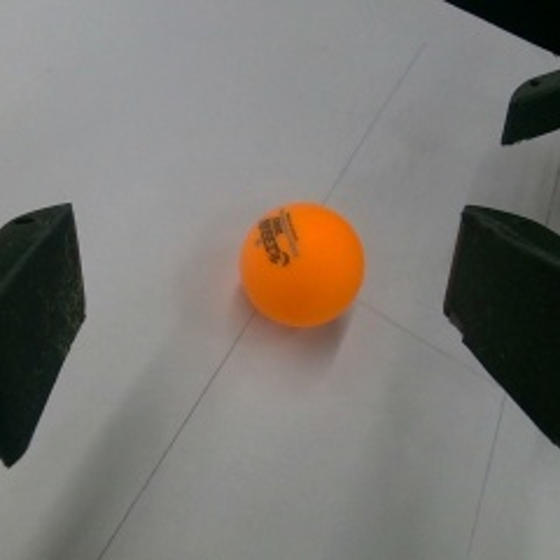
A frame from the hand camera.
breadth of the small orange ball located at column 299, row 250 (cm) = 4
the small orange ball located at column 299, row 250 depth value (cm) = 15
